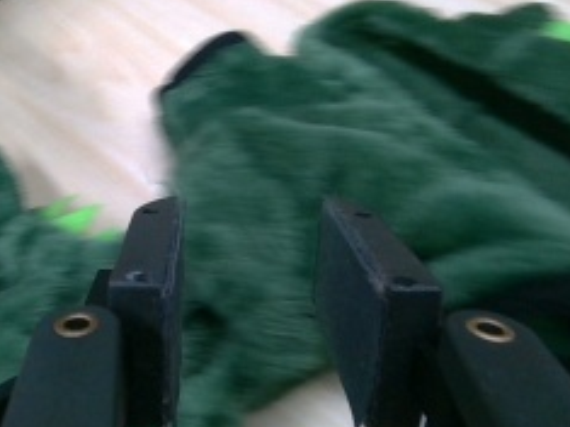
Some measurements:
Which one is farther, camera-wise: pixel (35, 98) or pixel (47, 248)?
pixel (35, 98)

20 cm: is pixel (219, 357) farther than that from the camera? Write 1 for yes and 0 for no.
0

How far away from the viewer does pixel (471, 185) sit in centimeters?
14.6 cm

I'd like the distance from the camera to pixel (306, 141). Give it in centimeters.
16.3 cm

